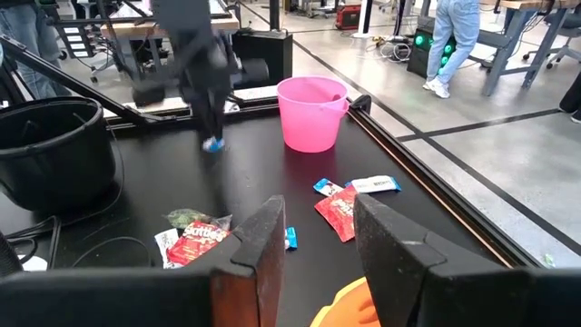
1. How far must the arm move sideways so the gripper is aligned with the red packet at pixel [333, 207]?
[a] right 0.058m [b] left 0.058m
[a] right 0.058m
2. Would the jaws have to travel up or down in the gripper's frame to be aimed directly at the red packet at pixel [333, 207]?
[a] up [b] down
[b] down
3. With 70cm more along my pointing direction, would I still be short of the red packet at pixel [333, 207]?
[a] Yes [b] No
[b] No
